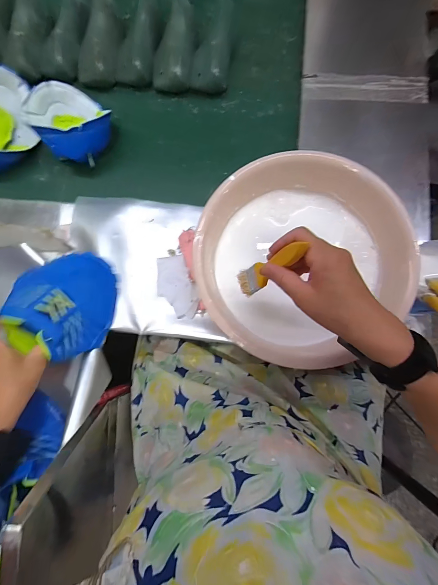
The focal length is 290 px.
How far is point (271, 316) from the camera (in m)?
0.39
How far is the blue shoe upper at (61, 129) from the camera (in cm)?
57.1
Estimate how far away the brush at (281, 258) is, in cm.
35.5
